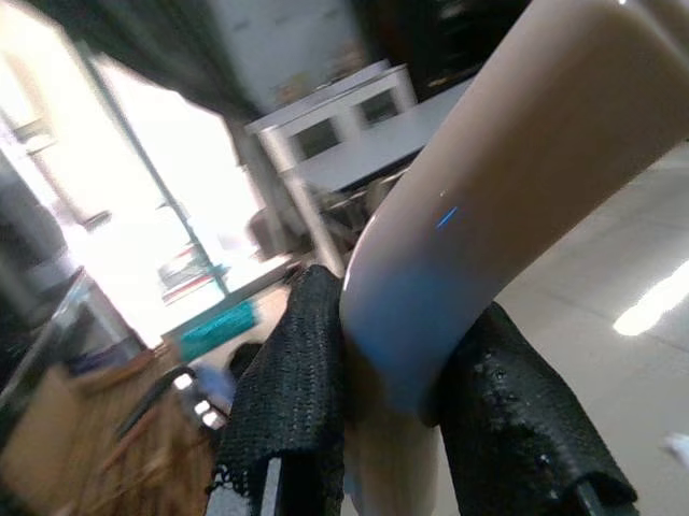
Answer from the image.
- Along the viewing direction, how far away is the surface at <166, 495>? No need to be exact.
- About 85 centimeters
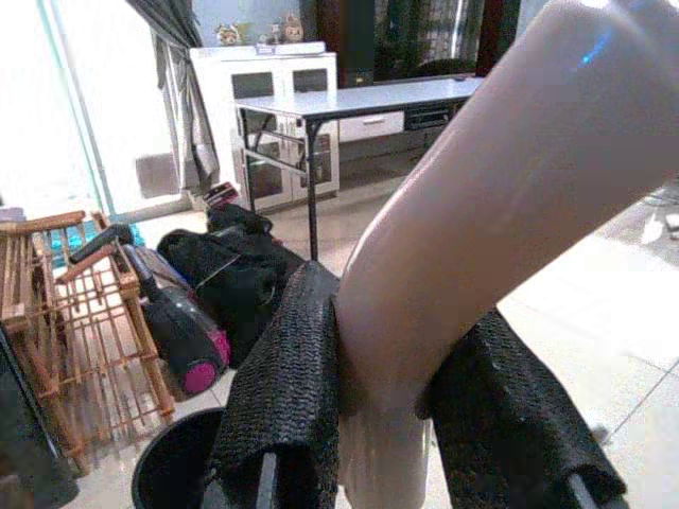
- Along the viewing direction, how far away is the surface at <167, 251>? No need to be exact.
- About 124 centimeters
